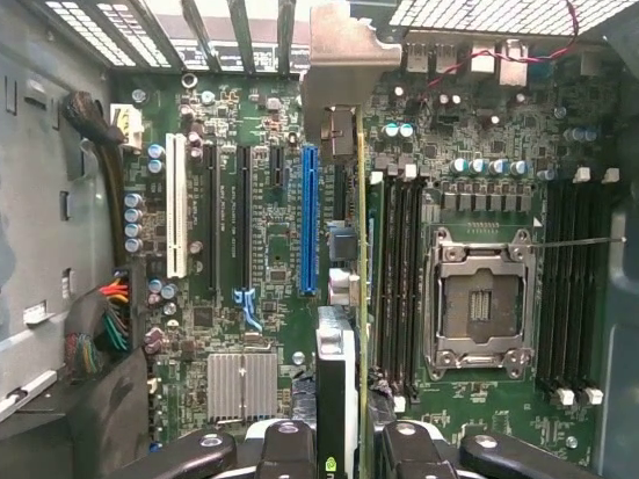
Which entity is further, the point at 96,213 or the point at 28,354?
the point at 96,213

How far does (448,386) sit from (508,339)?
0.170ft

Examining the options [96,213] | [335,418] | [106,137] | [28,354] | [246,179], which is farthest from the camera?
[246,179]

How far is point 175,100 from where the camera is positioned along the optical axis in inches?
11.13

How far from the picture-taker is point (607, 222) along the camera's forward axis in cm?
31.0

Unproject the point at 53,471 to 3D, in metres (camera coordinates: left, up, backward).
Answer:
(0.101, -0.088, -0.169)

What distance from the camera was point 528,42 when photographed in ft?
0.887

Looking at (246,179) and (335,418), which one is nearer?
(335,418)

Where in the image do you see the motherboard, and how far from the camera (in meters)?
[273, 237], 0.292 meters

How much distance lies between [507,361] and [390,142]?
16.7cm

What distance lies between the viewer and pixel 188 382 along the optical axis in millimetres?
292

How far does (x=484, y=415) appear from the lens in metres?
0.312

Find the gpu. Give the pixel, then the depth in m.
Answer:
(336, 364), 0.121 m

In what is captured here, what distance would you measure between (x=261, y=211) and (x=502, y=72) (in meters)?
0.166

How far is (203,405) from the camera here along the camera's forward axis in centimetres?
29.4

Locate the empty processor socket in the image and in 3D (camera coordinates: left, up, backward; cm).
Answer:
(478, 299), at (-10.6, -4.1, -30.5)

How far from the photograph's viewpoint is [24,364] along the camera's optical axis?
7.30 inches

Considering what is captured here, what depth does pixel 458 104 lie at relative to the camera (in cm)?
29.5

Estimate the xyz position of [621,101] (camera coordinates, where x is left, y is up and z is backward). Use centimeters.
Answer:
(-19.9, 9.1, -30.3)

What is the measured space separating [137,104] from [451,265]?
0.727 ft
